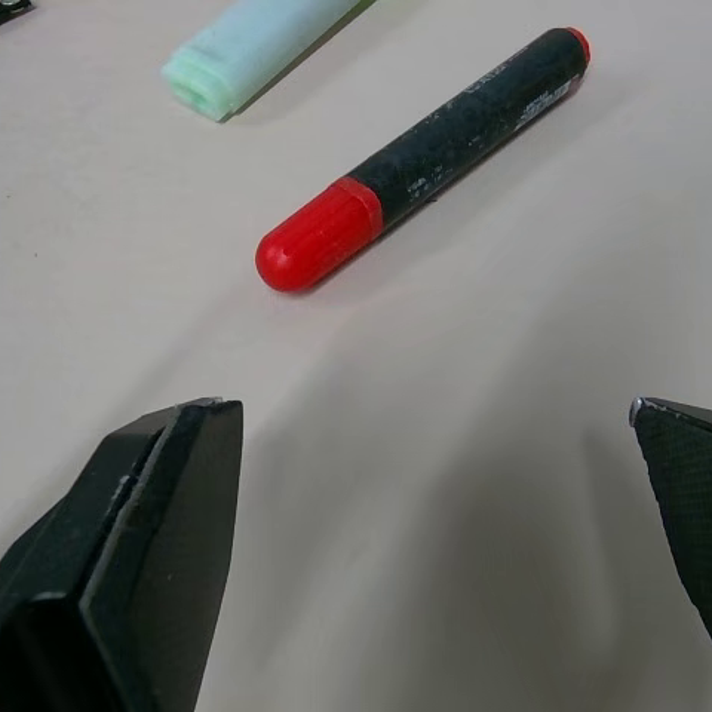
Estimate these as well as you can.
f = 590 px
Prompt: Compute the depth of the marker located at (422, 162) in camera coordinates. In m, please. Answer in a sentence.
Response: The depth of the marker located at (422, 162) is 0.152 m.

Prompt: Edge to edge, how wide is the marker located at (422, 162), in m? Answer in a sentence.
Response: In reality, the marker located at (422, 162) is 0.017 m wide.

